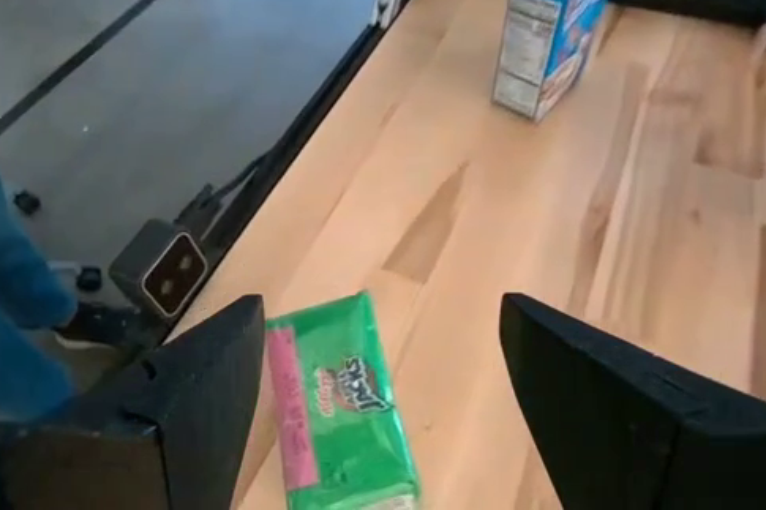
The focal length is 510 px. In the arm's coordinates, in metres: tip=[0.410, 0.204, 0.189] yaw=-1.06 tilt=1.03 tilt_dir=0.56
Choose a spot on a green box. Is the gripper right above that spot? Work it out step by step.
Green box: at (338, 400)
Where the gripper would land: (392, 422)
Gap right in the image ≈ -0.018 m
Gap up in the image ≈ 0.008 m
Image right, in the arm's axes = (cos(yaw), sin(yaw)) = (cos(-1.06), sin(-1.06)) = (0.489, -0.872)
Image up, in the arm's axes = (-sin(yaw), cos(yaw)) = (0.872, 0.489)
Move = gap right × image right + gap up × image up = -0.018 × (0.489, -0.872) + 0.008 × (0.872, 0.489) = (-0.002, 0.020) m
Goal = tip + move = (0.410, 0.204) + (-0.002, 0.020) = (0.408, 0.224) m
Length of the move = √((-0.002)² + 0.020²) = 0.02010 m
Lined up (within 0.02 m)? 0.02010 ≥ 0.02, so no
